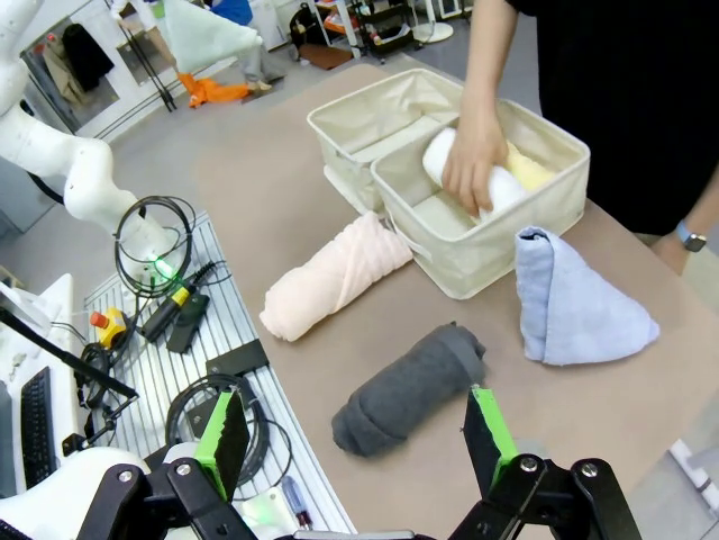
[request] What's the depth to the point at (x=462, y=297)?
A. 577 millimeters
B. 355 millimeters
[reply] A. 577 millimeters
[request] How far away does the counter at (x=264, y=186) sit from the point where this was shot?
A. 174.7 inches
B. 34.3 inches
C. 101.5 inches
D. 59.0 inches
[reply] B. 34.3 inches
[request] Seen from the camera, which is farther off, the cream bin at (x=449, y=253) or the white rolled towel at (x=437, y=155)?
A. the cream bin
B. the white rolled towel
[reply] B. the white rolled towel
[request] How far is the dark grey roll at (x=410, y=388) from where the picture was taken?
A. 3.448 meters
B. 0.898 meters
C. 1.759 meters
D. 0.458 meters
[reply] D. 0.458 meters
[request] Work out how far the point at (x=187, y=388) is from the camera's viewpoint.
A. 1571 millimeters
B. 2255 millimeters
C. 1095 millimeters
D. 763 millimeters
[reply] D. 763 millimeters
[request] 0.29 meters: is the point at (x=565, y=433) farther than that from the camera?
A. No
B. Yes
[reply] B. Yes
